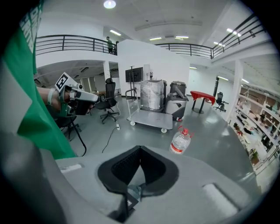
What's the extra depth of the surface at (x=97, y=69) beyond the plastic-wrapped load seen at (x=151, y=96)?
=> 8.9 feet
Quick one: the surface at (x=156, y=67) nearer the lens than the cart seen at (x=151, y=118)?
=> no
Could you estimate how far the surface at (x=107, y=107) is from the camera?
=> 5.6 feet
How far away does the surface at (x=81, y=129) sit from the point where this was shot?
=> 5.0 feet
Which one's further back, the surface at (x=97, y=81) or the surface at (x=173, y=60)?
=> the surface at (x=97, y=81)
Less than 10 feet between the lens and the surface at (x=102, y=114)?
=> yes
